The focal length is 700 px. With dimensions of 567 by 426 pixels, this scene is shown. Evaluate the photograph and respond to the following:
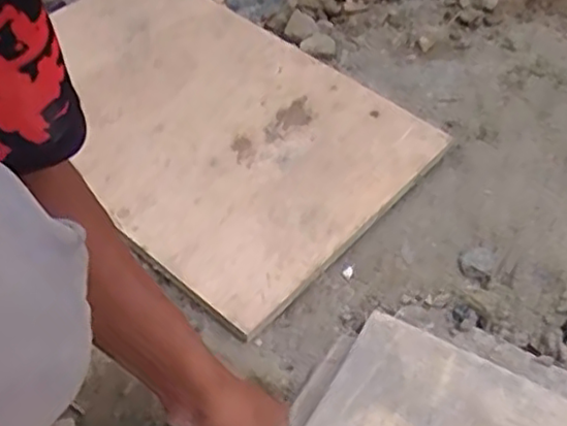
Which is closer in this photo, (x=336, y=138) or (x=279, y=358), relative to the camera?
(x=279, y=358)

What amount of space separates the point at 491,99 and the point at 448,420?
1.482 ft

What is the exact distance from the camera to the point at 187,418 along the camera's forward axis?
492 millimetres

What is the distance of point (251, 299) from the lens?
66.8 cm

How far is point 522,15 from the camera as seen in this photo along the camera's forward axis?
1.09 metres

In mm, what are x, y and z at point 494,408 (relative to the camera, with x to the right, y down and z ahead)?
(181, 168, 610)

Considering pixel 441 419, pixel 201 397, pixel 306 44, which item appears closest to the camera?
pixel 201 397

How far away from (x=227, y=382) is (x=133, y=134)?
41.2cm

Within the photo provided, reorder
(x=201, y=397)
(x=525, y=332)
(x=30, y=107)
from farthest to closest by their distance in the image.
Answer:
(x=525, y=332) > (x=201, y=397) > (x=30, y=107)

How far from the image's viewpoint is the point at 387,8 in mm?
1043

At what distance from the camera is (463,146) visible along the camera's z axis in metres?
0.83

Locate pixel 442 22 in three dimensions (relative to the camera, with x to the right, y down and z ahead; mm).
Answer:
(238, -285, 1044)

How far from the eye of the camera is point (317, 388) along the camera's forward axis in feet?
2.04

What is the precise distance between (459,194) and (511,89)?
0.723ft

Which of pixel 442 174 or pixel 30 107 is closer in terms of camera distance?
pixel 30 107

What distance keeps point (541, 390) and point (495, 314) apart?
3.64 inches

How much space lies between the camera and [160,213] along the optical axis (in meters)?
0.74

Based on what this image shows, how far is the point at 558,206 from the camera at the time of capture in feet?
2.63

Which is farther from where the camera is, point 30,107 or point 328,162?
point 328,162

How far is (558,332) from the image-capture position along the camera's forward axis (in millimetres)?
690

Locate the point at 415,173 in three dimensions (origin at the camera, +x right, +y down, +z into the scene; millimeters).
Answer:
(143, -42, 758)

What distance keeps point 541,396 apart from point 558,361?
0.07 meters

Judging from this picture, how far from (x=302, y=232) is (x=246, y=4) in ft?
1.44
